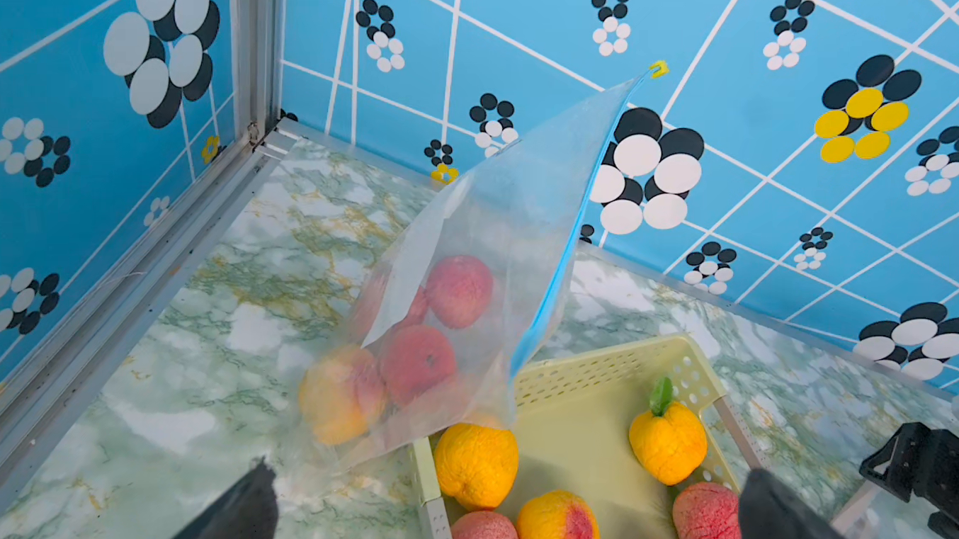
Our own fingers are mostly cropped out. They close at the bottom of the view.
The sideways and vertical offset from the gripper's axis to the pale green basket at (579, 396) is 8.1 cm right and 27.5 cm down.
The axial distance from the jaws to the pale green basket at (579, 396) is 29.6 cm.
